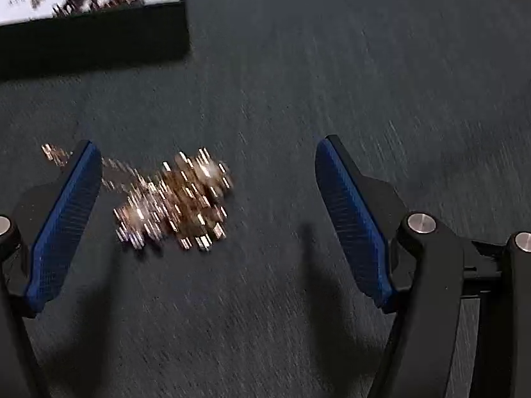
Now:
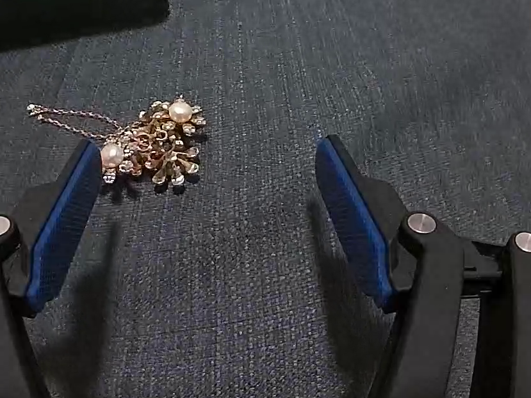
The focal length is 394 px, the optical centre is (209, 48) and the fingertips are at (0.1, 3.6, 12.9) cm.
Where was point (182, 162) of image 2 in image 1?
[209, 223]
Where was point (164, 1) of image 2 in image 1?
[186, 36]
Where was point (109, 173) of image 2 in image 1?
[134, 234]
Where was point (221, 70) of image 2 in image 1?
[246, 120]
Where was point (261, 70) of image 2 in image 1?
[286, 122]
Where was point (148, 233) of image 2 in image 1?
[175, 293]
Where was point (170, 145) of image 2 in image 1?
[197, 205]
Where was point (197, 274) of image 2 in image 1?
[222, 332]
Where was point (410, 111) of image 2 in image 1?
[432, 174]
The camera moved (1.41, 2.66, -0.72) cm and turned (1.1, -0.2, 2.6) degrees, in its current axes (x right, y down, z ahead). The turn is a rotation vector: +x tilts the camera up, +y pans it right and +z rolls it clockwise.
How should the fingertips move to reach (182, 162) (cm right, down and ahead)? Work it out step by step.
Match in image 1: (209, 223)
Lens distortion: too large to triangulate
Depth by eye ≈ 14.6 cm
Right of the camera ≈ -1.0 cm
Down from the camera ≈ 4.4 cm
From the fingertips = (right, down, depth) − fingertips = (-1.0, 4.4, 14.6) − (0.1, 3.6, 12.9) = (-1.1, 0.8, 1.7) cm
Between the fingers? maybe
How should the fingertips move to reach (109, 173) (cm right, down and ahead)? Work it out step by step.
Match in image 1: (134, 234)
Lens distortion: too large to triangulate
Depth by eye ≈ 13.9 cm
Right of the camera ≈ -3.8 cm
Down from the camera ≈ 4.7 cm
From the fingertips = (right, down, depth) − fingertips = (-3.8, 4.7, 13.9) − (0.1, 3.6, 12.9) = (-3.9, 1.1, 1.0) cm
Between the fingers? maybe
